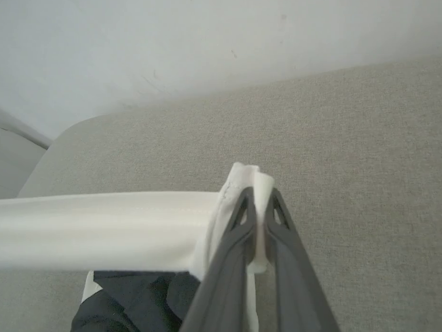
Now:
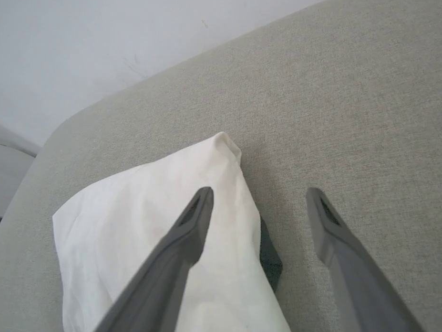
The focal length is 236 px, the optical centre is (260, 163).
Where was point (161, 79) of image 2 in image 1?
[180, 119]
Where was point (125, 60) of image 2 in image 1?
[141, 74]
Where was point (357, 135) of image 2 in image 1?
[402, 289]
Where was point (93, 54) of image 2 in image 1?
[108, 63]
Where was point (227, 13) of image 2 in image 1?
[259, 48]
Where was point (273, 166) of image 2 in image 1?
hidden
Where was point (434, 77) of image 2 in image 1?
out of view
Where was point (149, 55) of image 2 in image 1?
[169, 74]
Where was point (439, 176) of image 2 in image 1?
out of view
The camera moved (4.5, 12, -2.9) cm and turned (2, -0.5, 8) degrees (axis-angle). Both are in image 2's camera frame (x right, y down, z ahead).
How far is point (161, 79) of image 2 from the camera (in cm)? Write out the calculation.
Same point in image 1: (180, 119)
Lens distortion: small
Corrected for the turn = (180, 119) rotated by (-2, 0.5, -8) degrees = (178, 139)
Parallax in y = 139 - 79 = 60 px
Pixels from centre = 139 - 163 = -24 px
Depth = (focal length · move down - pixels from centre · move ahead) / parallax = (236 · 12 - (-24) · (-2.9)) / 60 = (2832 - 69.6) / 60 = 2762.4 / 60 = 46.0 cm
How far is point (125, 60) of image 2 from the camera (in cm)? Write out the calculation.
Same point in image 1: (141, 74)
Lens distortion: small
Corrected for the turn = (141, 74) rotated by (-2, 0.5, -8) degrees = (134, 101)
Parallax in y = 101 - 60 = 41 px
Pixels from centre = 101 - 163 = -62 px
Depth = (focal length · move down - pixels from centre · move ahead) / parallax = (236 · 12 - (-62) · (-2.9)) / 41 = (2832 - 179.8) / 41 = 2652.2 / 41 = 64.7 cm
